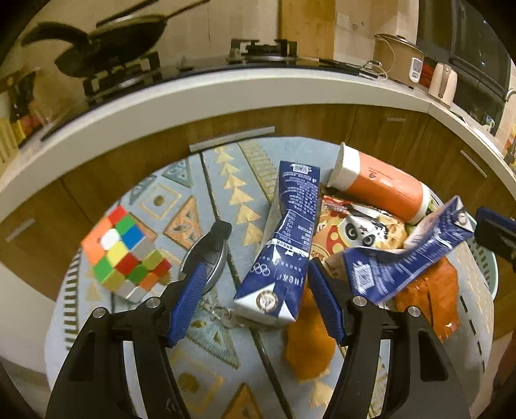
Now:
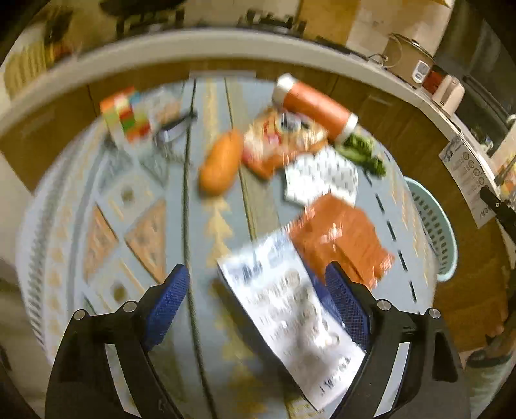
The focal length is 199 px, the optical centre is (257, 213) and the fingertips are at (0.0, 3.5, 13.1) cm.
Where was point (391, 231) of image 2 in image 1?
[463, 304]
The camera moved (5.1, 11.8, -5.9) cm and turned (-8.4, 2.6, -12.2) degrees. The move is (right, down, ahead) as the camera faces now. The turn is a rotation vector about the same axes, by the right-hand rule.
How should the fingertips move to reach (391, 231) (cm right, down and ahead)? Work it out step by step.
Match in image 1: (463, 304)
Lens distortion: too large to triangulate
Estimated depth ≈ 20.7 cm
Right of the camera ≈ 16.7 cm
Down from the camera ≈ 2.2 cm
Offset = (right, down, depth) - fingertips = (16.7, 2.2, 20.7) - (0.0, 3.5, 13.1) = (16.7, -1.3, 7.6) cm
Would the fingertips close on that exact spot? no
